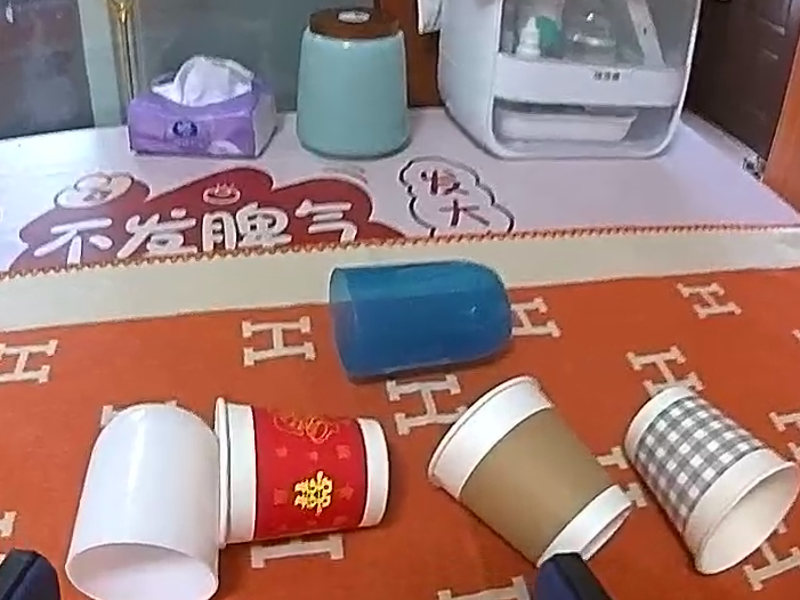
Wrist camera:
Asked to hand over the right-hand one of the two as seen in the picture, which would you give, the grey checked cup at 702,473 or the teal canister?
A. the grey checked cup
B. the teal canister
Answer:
A
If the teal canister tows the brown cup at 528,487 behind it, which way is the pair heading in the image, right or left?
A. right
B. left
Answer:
B
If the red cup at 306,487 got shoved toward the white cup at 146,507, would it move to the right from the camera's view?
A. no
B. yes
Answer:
A
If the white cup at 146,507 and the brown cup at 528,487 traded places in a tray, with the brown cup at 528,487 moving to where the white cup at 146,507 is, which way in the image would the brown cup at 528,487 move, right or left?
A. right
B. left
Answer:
B
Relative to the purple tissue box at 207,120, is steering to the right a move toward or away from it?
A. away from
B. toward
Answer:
A
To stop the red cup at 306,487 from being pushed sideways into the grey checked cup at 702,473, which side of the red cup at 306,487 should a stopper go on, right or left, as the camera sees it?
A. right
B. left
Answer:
A
